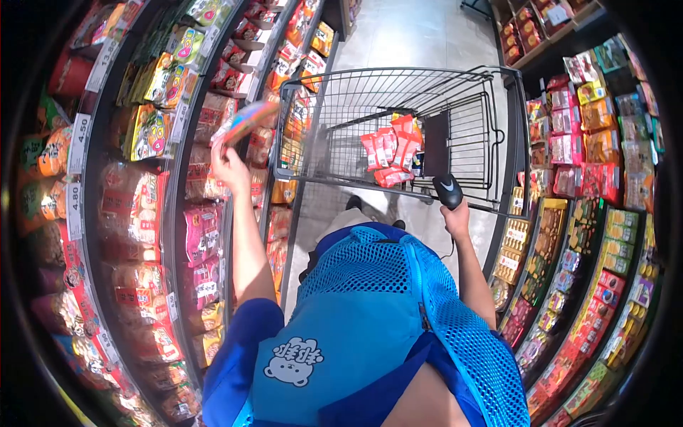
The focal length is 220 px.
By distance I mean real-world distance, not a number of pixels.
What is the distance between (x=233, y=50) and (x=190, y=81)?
318 millimetres

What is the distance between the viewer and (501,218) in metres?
1.21

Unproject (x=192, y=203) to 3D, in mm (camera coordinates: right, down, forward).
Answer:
(-462, -21, 573)

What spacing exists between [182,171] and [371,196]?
1.19 m

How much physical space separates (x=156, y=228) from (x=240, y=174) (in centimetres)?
23.9

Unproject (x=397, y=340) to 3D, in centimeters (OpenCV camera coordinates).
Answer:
(5.9, 13.1, 18.5)

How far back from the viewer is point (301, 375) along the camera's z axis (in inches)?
6.01

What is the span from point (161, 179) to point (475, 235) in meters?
1.71

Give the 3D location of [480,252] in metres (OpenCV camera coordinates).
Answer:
(1.020, 0.308, 1.314)

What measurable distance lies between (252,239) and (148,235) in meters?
0.25

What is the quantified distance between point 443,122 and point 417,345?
79.0 cm

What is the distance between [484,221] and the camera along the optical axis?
1.33 m

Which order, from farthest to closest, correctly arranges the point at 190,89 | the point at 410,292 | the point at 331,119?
the point at 331,119
the point at 190,89
the point at 410,292

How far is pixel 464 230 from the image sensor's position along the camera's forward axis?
1.598 feet

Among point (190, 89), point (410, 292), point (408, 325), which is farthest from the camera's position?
point (190, 89)

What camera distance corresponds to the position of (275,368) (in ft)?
0.52

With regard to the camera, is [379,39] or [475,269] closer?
[475,269]

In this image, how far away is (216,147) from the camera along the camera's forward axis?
1.281ft

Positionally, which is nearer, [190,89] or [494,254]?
[190,89]

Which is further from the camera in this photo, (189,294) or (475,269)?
(189,294)

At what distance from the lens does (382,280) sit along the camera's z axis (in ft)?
0.89

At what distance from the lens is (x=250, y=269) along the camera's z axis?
385 millimetres

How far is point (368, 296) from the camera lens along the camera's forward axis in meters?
0.25
